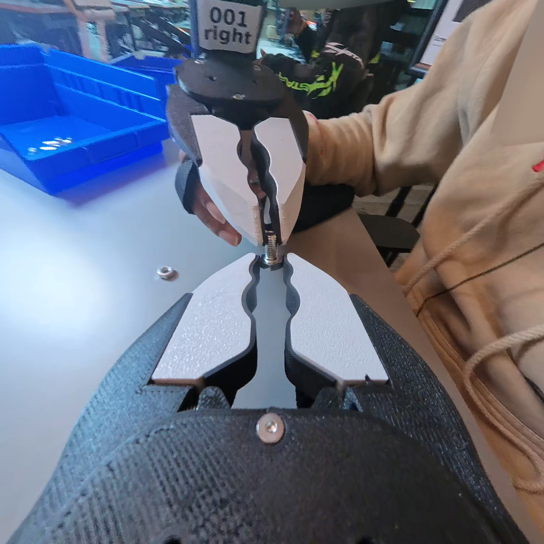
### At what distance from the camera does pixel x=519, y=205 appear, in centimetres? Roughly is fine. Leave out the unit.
17

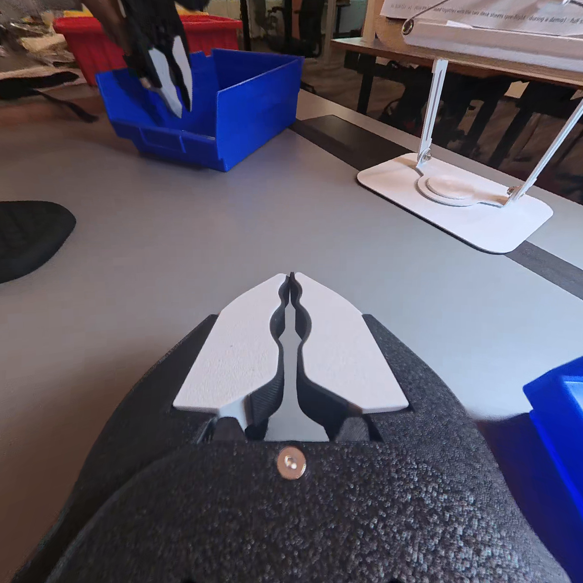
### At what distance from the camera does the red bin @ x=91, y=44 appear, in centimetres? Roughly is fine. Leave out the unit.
54

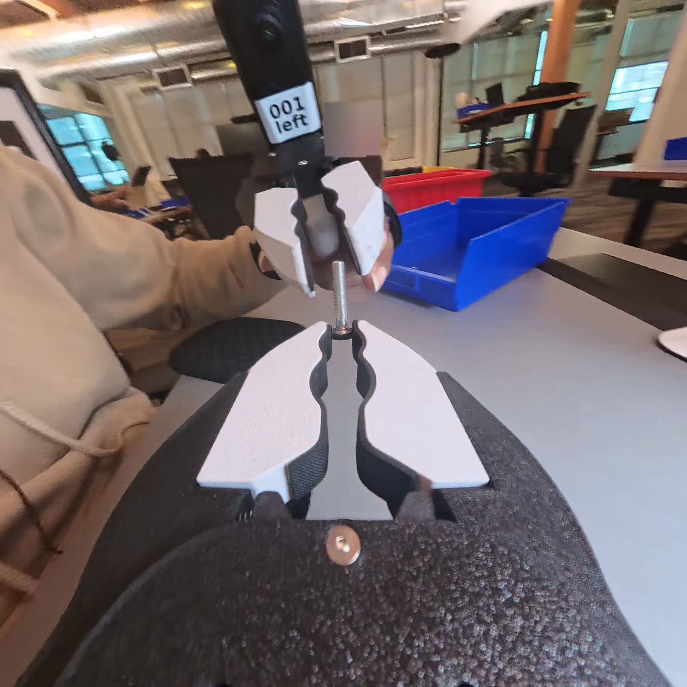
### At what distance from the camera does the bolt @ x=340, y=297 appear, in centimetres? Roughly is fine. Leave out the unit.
13

